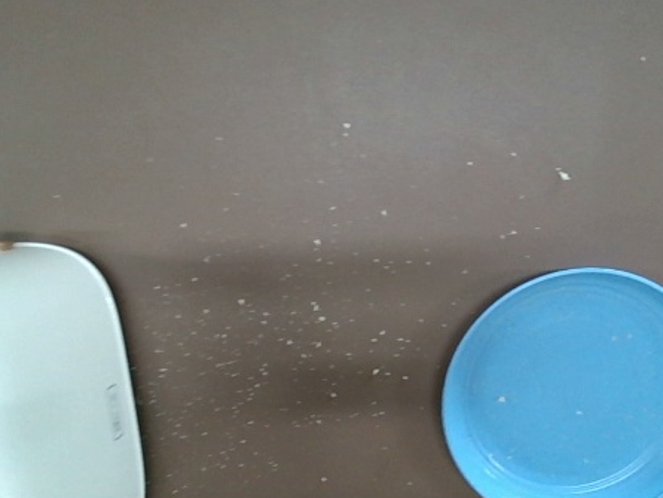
**Tell me how far into the scene pixel (516, 370) sits, measured from the camera.**
409 mm.

**Checking: how far is pixel (535, 344) from my camera right now?**
406 mm.

**Can you tell how far pixel (312, 125) is from the camera?**
404 mm.

**Does pixel (361, 81) fall at a range of less than 500 mm from the camera? True or false?**
True.

**Camera-to-pixel (268, 70) range?**
401 mm.

**From the viewpoint of this shot, is pixel (473, 301) under 810 mm away? True or false?**
True.

**Could you estimate how far pixel (173, 9) is from the camera?**
400 mm.

